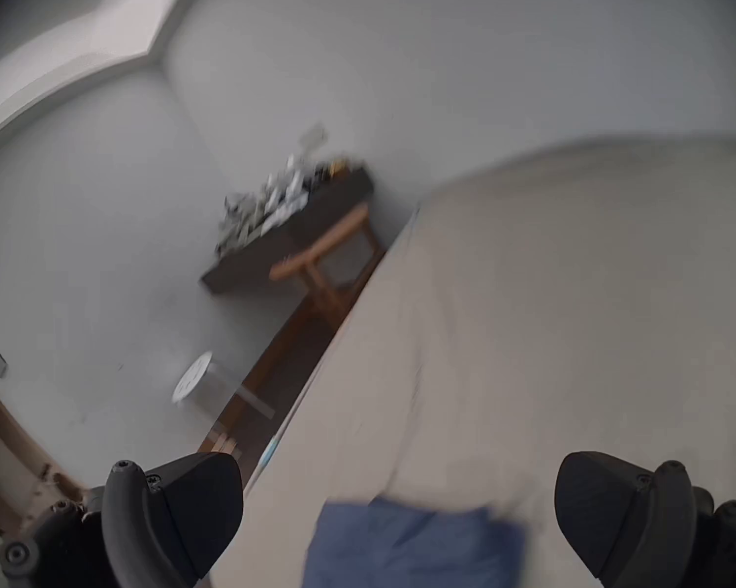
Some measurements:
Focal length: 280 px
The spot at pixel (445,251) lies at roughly 0.69 m from the camera.
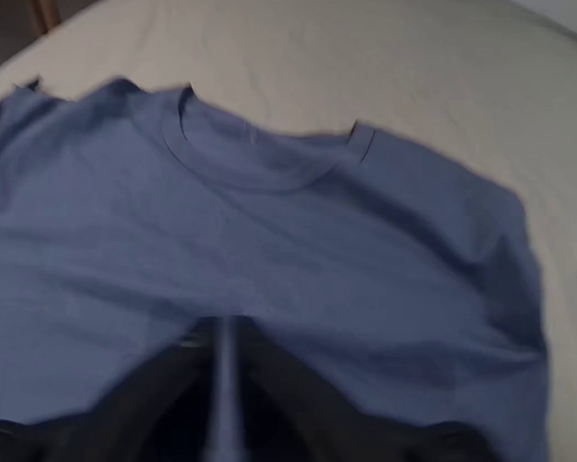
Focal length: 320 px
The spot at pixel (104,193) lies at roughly 0.22 m from the camera.
